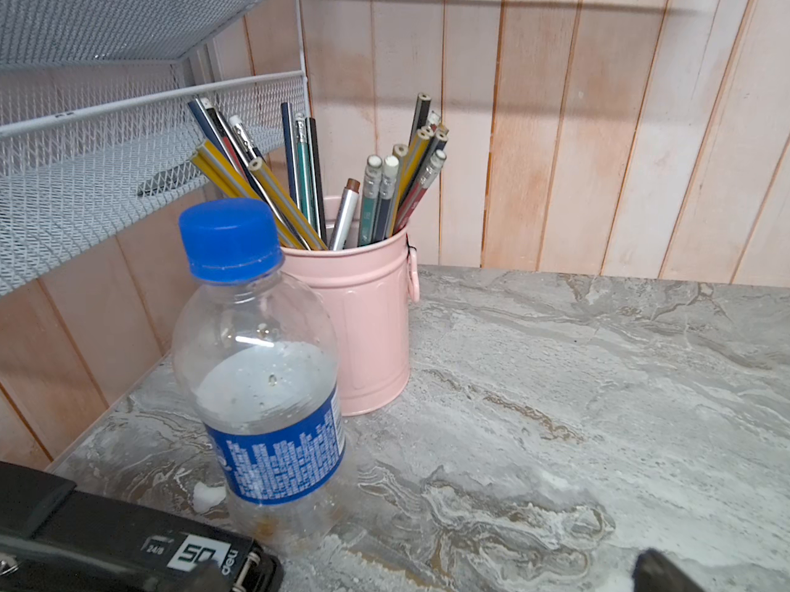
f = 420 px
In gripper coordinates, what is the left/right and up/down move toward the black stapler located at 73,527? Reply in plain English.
It's 0.147 meters left and 0.055 meters down in the gripper's frame.
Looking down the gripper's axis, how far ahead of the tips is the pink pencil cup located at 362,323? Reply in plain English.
I'd say 0.165 meters.
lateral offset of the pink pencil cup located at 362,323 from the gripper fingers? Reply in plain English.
Close to 0.041 meters left.
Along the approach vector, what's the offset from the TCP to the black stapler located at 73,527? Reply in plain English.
0.057 meters forward.
